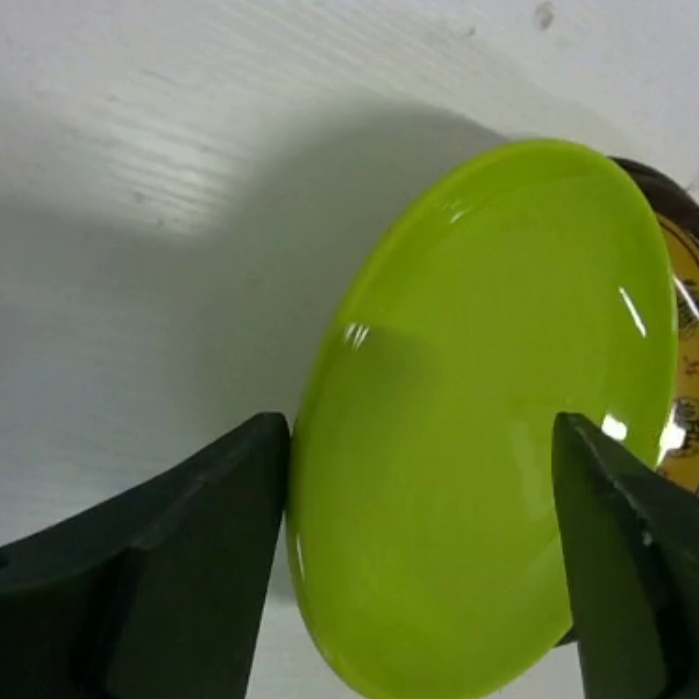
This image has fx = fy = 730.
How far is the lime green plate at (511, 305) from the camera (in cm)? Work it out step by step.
Physical size: about 13.6 cm
Edge pixels: (344, 680), (611, 163)
Size in pixels = sqrt((611 - 344)^2 + (680 - 163)^2) = 582 px
Depth = focal length * physical size / size in pixels = 730 * 13.6 / 582 = 17.1 cm
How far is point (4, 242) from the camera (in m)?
0.15
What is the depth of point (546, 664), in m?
0.28
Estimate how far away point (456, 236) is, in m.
0.17
